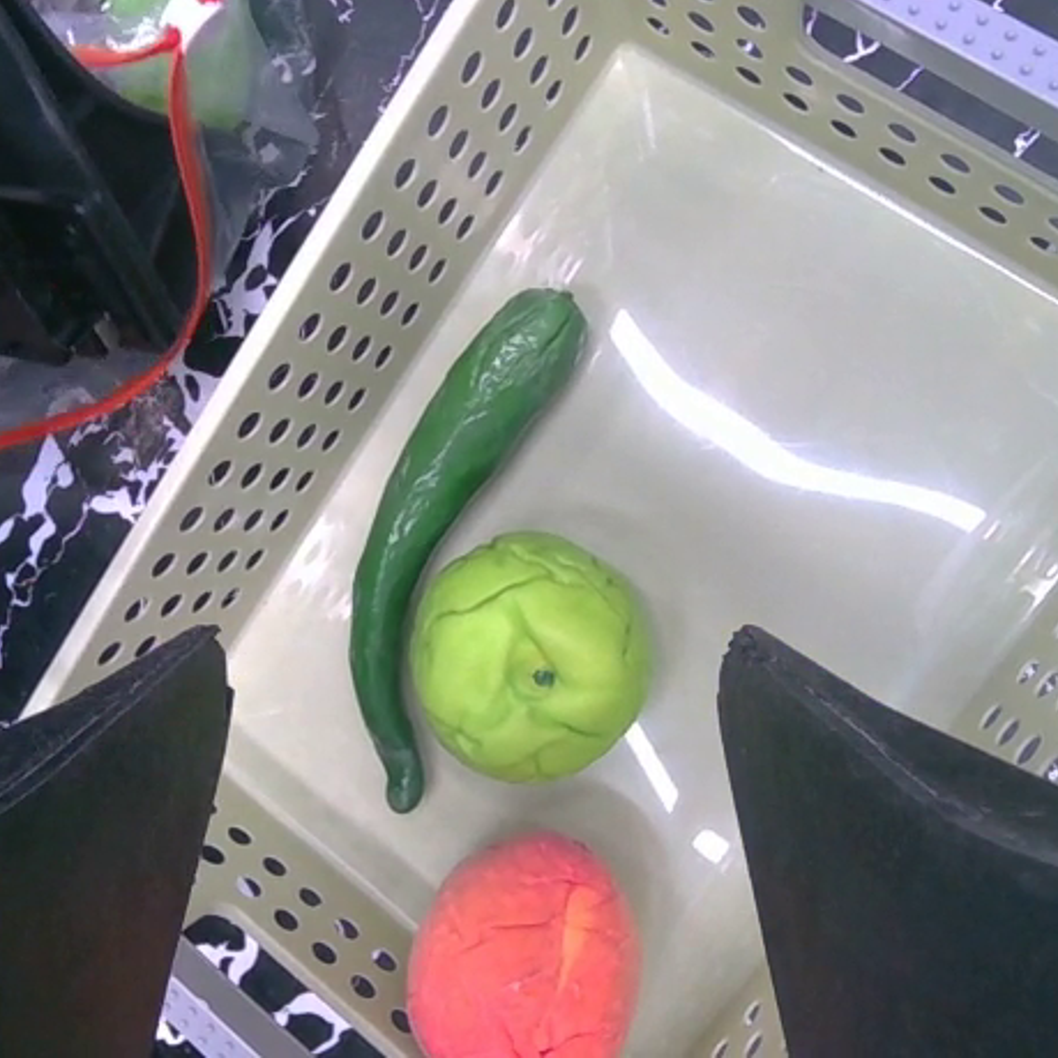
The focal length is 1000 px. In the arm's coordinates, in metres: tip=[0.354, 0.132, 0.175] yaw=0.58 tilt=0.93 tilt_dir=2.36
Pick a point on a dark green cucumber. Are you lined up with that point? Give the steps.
Dark green cucumber: pixel (441, 494)
Where the gripper would land, going straight down: (581, 602)
Gap right in the image: about -0.045 m
Gap up in the image: about 0.028 m
Image right, in the arm's axes = (cos(yaw), sin(yaw)) = (cos(0.58), sin(0.58)) = (0.836, 0.548)
Image up, in the arm's axes = (-sin(yaw), cos(yaw)) = (-0.548, 0.836)
Move = gap right * image right + gap up * image up = -0.045 * (0.836, 0.548) + 0.028 * (-0.548, 0.836) = (-0.053, -0.001) m
Target = tip + move = (0.354, 0.132) + (-0.053, -0.001) = (0.301, 0.131) m
Length of the move = sqrt((-0.053)^2 + (-0.001)^2) = 0.053 m
Lined up (within 0.02 m)? 0.053 >= 0.02, so no
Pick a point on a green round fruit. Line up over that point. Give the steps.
Green round fruit: pixel (531, 655)
Where the gripper would land, going straight down: (581, 602)
Gap right in the image: about -0.011 m
Gap up in the image: about -0.013 m
Image right, in the arm's axes = (cos(yaw), sin(yaw)) = (cos(0.58), sin(0.58)) = (0.836, 0.548)
Image up, in the arm's axes = (-sin(yaw), cos(yaw)) = (-0.548, 0.836)
Move = gap right * image right + gap up * image up = -0.011 * (0.836, 0.548) + (-0.013) * (-0.548, 0.836) = (-0.002, -0.017) m
Target = tip + move = (0.354, 0.132) + (-0.002, -0.017) = (0.352, 0.115) m
Length of the move = sqrt((-0.002)^2 + (-0.017)^2) = 0.017 m
Lined up before the move (within 0.02 m)? 0.017 < 0.02, so yes
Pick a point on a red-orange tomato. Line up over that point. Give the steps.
Red-orange tomato: pixel (519, 946)
Where the gripper would land, going straight down: (581, 602)
Gap right in the image: about -0.017 m
Gap up in the image: about -0.088 m
Image right, in the arm's axes = (cos(yaw), sin(yaw)) = (cos(0.58), sin(0.58)) = (0.836, 0.548)
Image up, in the arm's axes = (-sin(yaw), cos(yaw)) = (-0.548, 0.836)
Move = gap right * image right + gap up * image up = -0.017 * (0.836, 0.548) + (-0.088) * (-0.548, 0.836) = (0.034, -0.083) m
Target = tip + move = (0.354, 0.132) + (0.034, -0.083) = (0.388, 0.049) m
Length of the move = sqrt(0.034^2 + (-0.083)^2) = 0.090 m
Lined up before the move (within 0.02 m)? 0.090 >= 0.02, so no
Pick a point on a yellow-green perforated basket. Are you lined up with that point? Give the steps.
Yellow-green perforated basket: pixel (335, 390)
Where the gripper would land, going straight down: (581, 602)
Gap right in the image: about -0.074 m
Gap up in the image: about 0.058 m
Image right, in the arm's axes = (cos(yaw), sin(yaw)) = (cos(0.58), sin(0.58)) = (0.836, 0.548)
Image up, in the arm's axes = (-sin(yaw), cos(yaw)) = (-0.548, 0.836)
Move = gap right * image right + gap up * image up = -0.074 * (0.836, 0.548) + 0.058 * (-0.548, 0.836) = (-0.094, 0.008) m
Target = tip + move = (0.354, 0.132) + (-0.094, 0.008) = (0.260, 0.140) m
Length of the move = sqrt((-0.094)^2 + 0.008^2) = 0.094 m
Lined up (within 0.02 m)? 0.094 >= 0.02, so no
